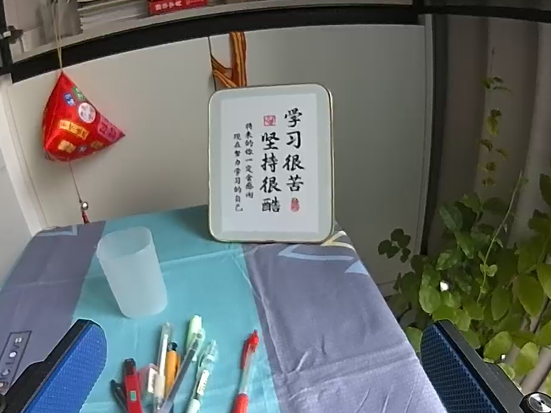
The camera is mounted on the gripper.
<question>Suppose the translucent white cup at (143, 279) slid a tiny bit left within the picture. Would its on-screen distance from the leafy plant at (498, 290) grow?
a: no b: yes</question>
<answer>b</answer>
<question>Suppose the image is a map with north at the bottom. Is the red pyramid ornament at (76, 128) north of the leafy plant at (498, 290)?
a: no b: yes</question>
<answer>a</answer>
<question>Hooking the translucent white cup at (143, 279) and towing it leftward across the picture would take it which way, toward the centre or away from the centre?
a: toward the centre b: away from the centre</question>
<answer>b</answer>
<question>Suppose the left side of the image were blacked out. Would the leafy plant at (498, 290) be hidden?
a: no b: yes</question>
<answer>a</answer>
<question>Which is nearer to bumping into the bottom border of the picture: the translucent white cup at (143, 279) or the red pyramid ornament at (76, 128)?
a: the translucent white cup b: the red pyramid ornament</question>
<answer>a</answer>
